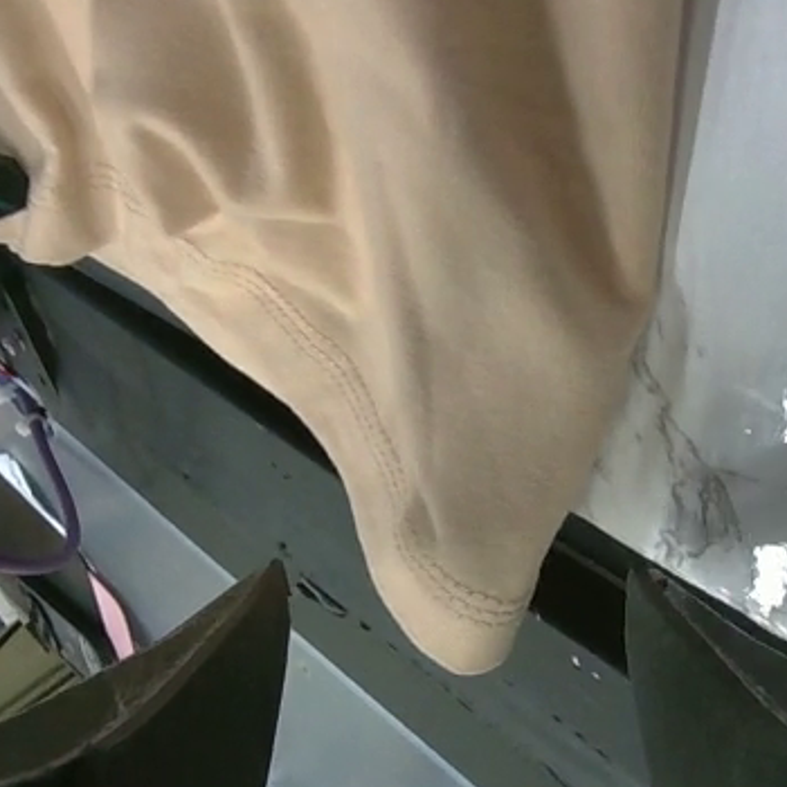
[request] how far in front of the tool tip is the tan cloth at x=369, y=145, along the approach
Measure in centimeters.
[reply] Estimated 3 cm.
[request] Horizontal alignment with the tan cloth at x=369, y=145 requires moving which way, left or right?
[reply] Left, I think.
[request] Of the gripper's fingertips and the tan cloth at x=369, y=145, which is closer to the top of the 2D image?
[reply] The tan cloth at x=369, y=145 is nearer the top of the 2D image than the gripper's fingertips.
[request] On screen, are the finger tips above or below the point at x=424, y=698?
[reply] In the photo, the finger tips are above the point at x=424, y=698.
